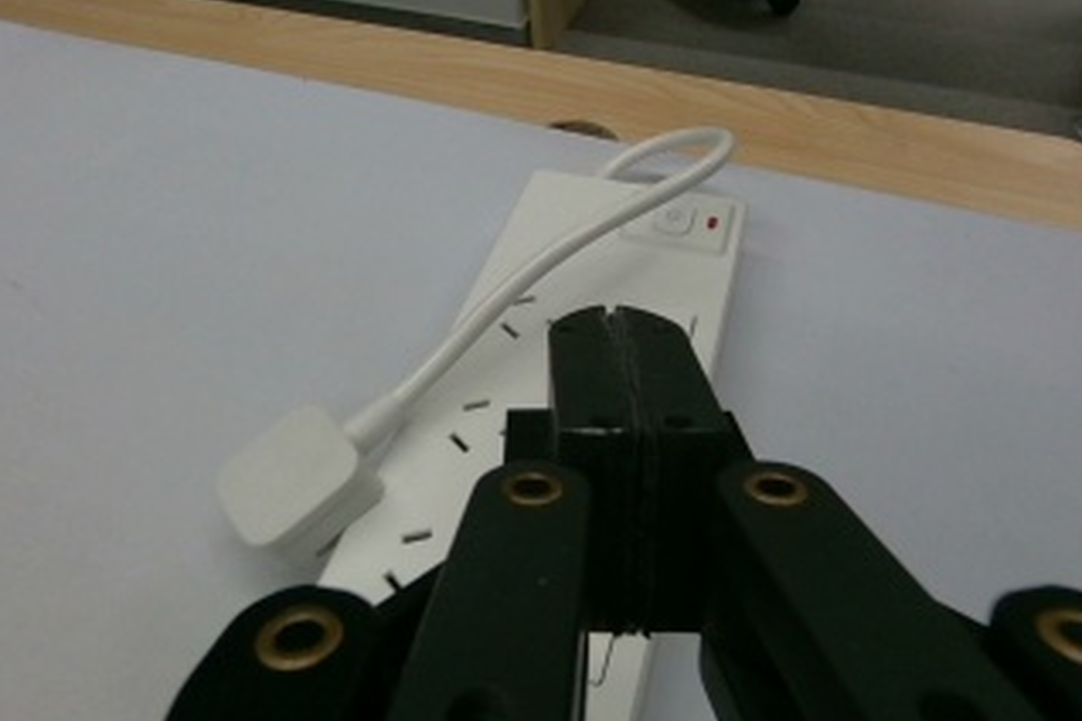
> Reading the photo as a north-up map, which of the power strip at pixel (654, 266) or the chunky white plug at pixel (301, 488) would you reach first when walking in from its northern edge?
The power strip.
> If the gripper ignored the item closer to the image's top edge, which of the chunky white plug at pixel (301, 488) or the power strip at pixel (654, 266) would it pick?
The chunky white plug.
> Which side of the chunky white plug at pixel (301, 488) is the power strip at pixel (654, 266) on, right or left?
Right.
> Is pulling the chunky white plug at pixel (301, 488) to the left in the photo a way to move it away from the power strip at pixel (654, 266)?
Yes.
